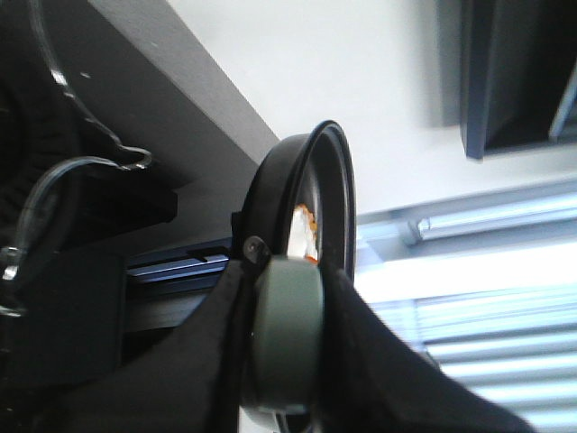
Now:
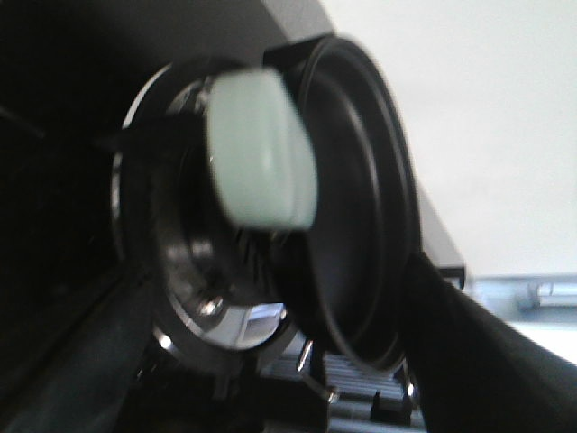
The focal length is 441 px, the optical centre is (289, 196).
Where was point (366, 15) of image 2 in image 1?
out of view
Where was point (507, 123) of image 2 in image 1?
[326, 52]
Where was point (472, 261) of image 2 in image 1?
hidden
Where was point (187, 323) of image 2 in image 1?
out of view
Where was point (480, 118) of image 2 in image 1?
[300, 48]
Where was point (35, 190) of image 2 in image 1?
out of view
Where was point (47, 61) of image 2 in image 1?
out of view
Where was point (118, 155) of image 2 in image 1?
out of view
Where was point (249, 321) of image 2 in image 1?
out of view
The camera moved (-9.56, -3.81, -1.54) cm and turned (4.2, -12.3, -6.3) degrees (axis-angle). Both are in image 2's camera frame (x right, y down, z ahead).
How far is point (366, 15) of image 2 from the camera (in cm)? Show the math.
In image 1: out of view, so can't triangulate
Estimated depth ≈ 45.8 cm
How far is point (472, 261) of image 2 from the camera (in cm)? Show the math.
In image 1: hidden, so can't triangulate
Estimated depth ≈ 111.7 cm
